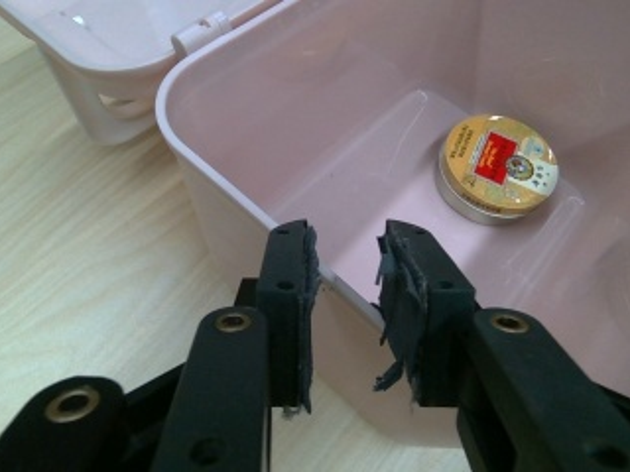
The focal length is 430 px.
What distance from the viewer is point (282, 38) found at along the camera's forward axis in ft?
0.537

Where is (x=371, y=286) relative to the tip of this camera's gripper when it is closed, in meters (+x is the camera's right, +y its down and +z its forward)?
(0.023, 0.021, 0.127)

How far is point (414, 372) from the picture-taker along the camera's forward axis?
0.081 m

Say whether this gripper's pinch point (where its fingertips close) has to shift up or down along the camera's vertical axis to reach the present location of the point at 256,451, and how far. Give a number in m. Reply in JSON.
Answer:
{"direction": "down", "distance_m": 0.017}

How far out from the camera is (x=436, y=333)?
77 mm

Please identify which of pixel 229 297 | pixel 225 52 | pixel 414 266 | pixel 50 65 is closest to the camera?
pixel 414 266

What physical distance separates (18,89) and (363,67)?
0.764 ft

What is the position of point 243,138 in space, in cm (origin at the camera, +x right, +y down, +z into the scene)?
(-3.1, -4.3, 18.7)

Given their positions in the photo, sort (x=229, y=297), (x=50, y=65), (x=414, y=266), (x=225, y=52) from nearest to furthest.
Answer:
(x=414, y=266)
(x=225, y=52)
(x=50, y=65)
(x=229, y=297)

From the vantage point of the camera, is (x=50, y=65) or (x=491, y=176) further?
(x=491, y=176)

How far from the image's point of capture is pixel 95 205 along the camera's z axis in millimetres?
251

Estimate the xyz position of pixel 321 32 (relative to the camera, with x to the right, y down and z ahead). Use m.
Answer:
(0.003, -0.087, 0.182)

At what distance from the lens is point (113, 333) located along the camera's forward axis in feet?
0.717

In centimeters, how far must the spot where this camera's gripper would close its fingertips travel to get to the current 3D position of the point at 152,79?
9.4

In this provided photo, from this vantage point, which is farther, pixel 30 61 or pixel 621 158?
pixel 30 61

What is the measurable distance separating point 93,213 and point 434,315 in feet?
0.757

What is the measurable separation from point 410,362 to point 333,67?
16.8 cm

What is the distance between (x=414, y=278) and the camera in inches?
3.26

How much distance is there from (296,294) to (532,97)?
0.253m

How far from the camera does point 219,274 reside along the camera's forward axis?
0.236 metres

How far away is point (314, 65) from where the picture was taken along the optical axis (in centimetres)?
19.4

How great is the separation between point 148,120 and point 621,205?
0.292 metres

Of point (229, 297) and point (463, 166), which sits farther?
point (463, 166)

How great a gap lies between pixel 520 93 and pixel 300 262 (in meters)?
0.246

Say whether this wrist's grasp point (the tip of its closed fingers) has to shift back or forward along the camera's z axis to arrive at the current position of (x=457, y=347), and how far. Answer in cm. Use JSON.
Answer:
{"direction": "back", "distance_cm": 3.8}

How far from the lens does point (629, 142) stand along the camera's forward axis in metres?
0.240

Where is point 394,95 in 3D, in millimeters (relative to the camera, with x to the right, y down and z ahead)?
(55, -96, 293)
